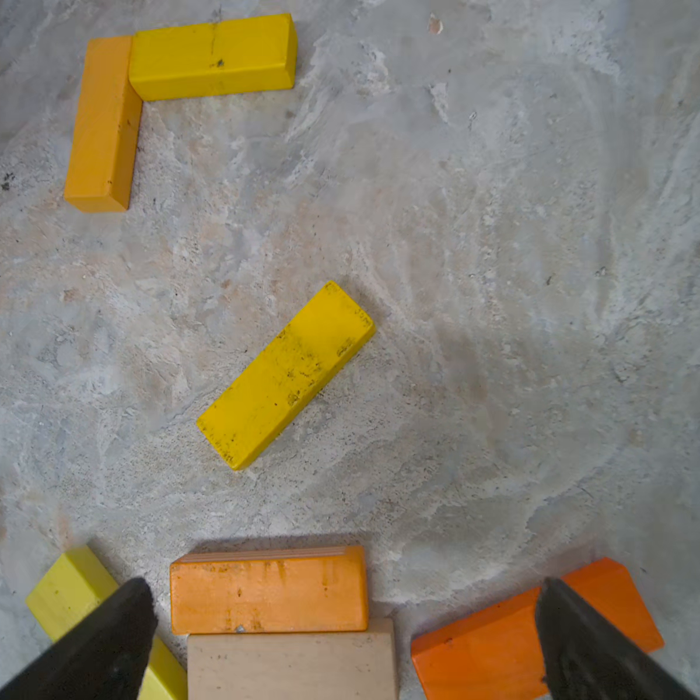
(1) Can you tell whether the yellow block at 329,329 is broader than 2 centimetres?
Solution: Yes.
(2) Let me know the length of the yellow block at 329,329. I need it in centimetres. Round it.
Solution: 9 centimetres.
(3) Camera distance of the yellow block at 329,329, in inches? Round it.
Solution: 7 inches.
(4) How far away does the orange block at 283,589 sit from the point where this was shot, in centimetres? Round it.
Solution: 17 centimetres.
